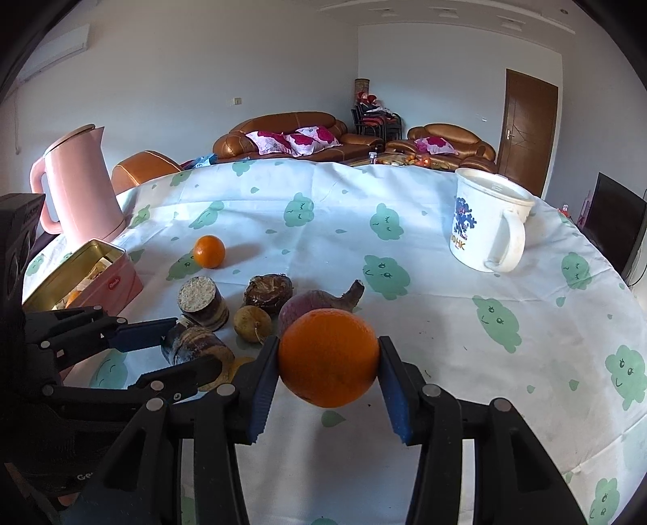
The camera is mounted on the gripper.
- Please identify which of pixel x=296, y=466 and pixel x=223, y=235 is nearest the camera.
- Pixel x=296, y=466 is closest.
- Please identify which of pixel x=463, y=90 and pixel x=277, y=424 is nearest the camera.
- Pixel x=277, y=424 is closest.
- Please identify which of pixel x=399, y=231 and pixel x=409, y=135 is nearest the camera.
- Pixel x=399, y=231 is closest.
- What is the distance between the camera and pixel x=442, y=356?
- It's roughly 16.1 cm from the lens.
